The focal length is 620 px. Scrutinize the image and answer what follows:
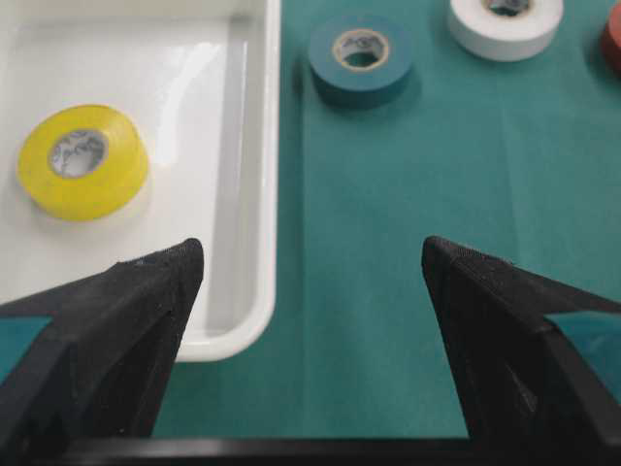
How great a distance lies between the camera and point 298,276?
1.159 ft

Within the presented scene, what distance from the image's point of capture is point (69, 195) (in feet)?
1.182

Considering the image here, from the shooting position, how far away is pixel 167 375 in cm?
14.2

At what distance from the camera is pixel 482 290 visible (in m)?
0.119

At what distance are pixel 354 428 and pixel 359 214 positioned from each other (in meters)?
0.125

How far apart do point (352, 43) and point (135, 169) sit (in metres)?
0.171

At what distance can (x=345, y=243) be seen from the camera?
36.2 cm

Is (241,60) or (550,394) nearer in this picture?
(550,394)

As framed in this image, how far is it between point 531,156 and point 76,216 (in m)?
0.281

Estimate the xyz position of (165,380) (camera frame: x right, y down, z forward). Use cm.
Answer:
(-3.1, 3.5, 14.0)

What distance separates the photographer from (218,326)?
1.110 feet

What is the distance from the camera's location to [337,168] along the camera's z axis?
1.273 ft

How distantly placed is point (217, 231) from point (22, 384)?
280mm

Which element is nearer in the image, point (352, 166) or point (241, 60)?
point (352, 166)

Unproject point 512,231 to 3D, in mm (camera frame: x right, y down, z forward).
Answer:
(123, 2, 361)

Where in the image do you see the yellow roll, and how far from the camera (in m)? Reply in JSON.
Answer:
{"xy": [82, 160], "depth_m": 0.387}

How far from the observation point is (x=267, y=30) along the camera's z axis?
0.390m

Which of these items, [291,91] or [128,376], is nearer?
[128,376]
